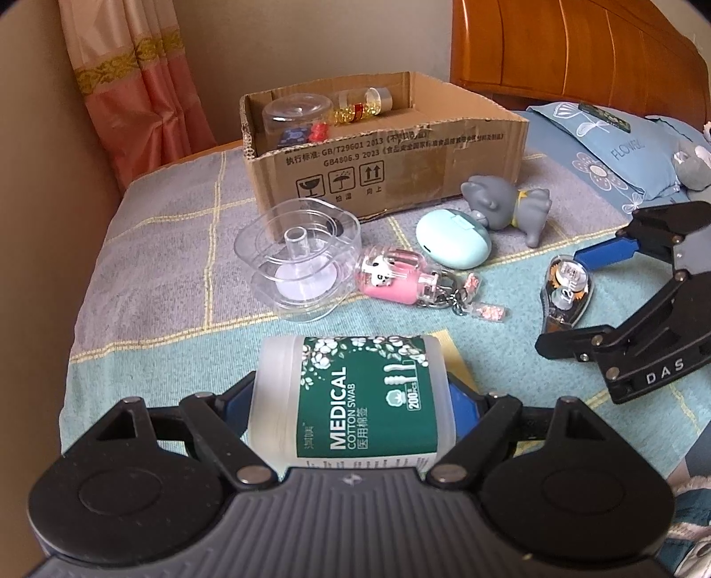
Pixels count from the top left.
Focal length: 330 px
Q: distance camera the spot at (161, 95)
A: ~47.9 cm.
Q: Is there an open cardboard box in this image? Yes or no?
A: Yes.
Q: how far away is the mint oval case from the camera in this shot
Answer 'None' if you can't see it.
A: ~22.3 cm.
Q: What is the Euclidean distance between the spot at (479, 360) and the spot at (324, 567)?
A: ~16.7 cm.
Q: Locate a grey toy animal and estimate the distance from the camera (centimeters). Answer 'None' if you can't see it.
A: (507, 206), 23.1 cm
Q: Where in the image can you see a white cotton swab box? Answer 'None' if you can't see it.
A: (356, 395)
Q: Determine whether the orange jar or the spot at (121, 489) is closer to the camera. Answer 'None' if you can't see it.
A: None
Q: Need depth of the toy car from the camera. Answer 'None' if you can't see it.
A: None
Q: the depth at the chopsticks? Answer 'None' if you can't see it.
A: None
